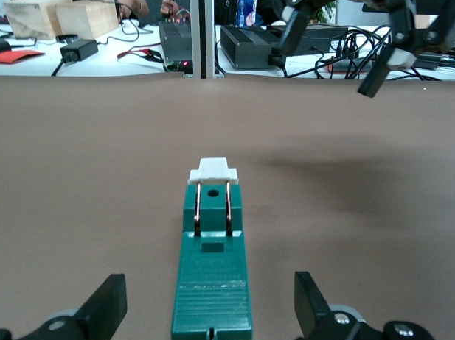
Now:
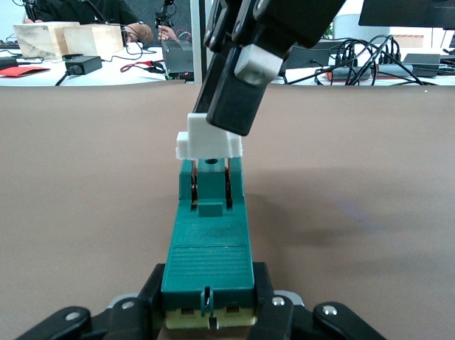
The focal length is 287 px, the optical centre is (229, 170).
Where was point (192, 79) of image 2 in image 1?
[191, 72]
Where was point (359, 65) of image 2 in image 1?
[360, 57]
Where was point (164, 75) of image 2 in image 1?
[162, 65]
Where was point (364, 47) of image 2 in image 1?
[366, 39]
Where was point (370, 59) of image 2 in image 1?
[371, 52]
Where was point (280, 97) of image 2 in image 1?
[279, 93]
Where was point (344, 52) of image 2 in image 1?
[345, 42]
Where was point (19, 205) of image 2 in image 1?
[30, 223]
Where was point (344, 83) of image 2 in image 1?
[344, 76]
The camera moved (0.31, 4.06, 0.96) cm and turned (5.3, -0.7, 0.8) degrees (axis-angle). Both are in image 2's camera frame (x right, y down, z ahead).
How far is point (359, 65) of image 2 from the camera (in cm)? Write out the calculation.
Same point in image 1: (360, 57)
Lens distortion: small
With the camera's turn undone = (360, 57) rotated by (-5.3, 0.7, -0.8) degrees = (359, 84)
Parallax in y = 84 − 65 = 19 px
Pixels from centre = 84 − 170 = -86 px
Depth = (focal length × move down − pixels from centre × move ahead) ÷ parallax = (287 × 4.06 − (-86) × 0.96) ÷ 19 = (1165.22 − (-82.56)) ÷ 19 = 1247.78 ÷ 19 = 65.7 cm
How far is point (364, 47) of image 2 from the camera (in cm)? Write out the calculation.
Same point in image 1: (366, 39)
Lens distortion: small
With the camera's turn undone = (366, 39) rotated by (-5.3, 0.7, -0.8) degrees = (364, 67)
Parallax in y = 67 − 47 = 20 px
Pixels from centre = 67 − 170 = -103 px
Depth = (focal length × move down − pixels from centre × move ahead) ÷ parallax = (287 × 4.06 − (-103) × 0.96) ÷ 20 = (1165.22 − (-98.88)) ÷ 20 = 1264.1 ÷ 20 = 63.2 cm
